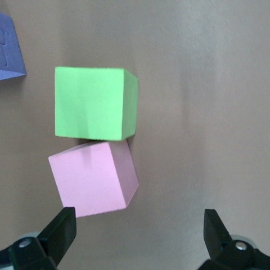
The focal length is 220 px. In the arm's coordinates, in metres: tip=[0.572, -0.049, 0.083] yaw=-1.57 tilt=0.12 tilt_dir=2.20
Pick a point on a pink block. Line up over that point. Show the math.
Pink block: at (93, 179)
Spot straight below the gripper: (153, 179)
Gap right in the image ~ -0.048 m
Gap up in the image ~ 0.020 m
Image right, in the arm's axes = (cos(yaw), sin(yaw)) = (cos(-1.57), sin(-1.57)) = (0.001, -1.000)
Image up, in the arm's axes = (-sin(yaw), cos(yaw)) = (1.000, 0.001)
Move = gap right * image right + gap up * image up = -0.048 * (0.001, -1.000) + 0.020 * (1.000, 0.001) = (0.020, 0.048) m
Target = tip + move = (0.572, -0.049) + (0.020, 0.048) = (0.592, -0.001) m
Length of the move = sqrt(0.020**2 + 0.048**2) = 0.052 m
Lined up already (within 0.02 m)? 0.052 >= 0.02, so no
